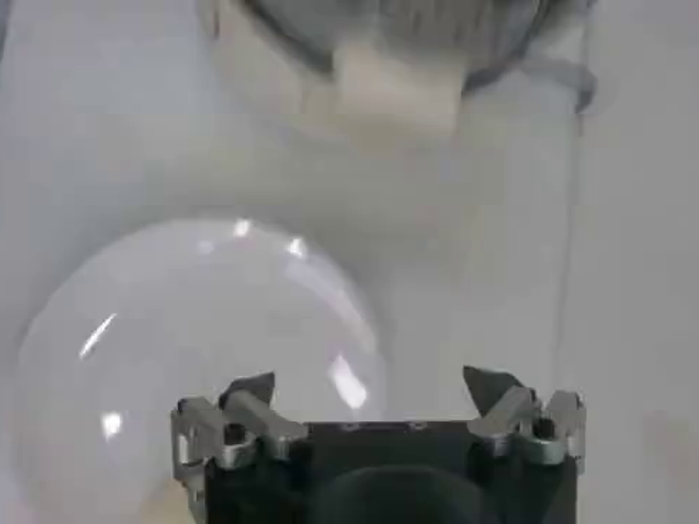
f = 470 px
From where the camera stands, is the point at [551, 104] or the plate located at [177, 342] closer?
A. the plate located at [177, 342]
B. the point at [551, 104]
A. the plate located at [177, 342]
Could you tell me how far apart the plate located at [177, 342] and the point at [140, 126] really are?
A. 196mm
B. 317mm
A. 196mm
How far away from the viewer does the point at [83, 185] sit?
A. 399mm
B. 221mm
A. 399mm
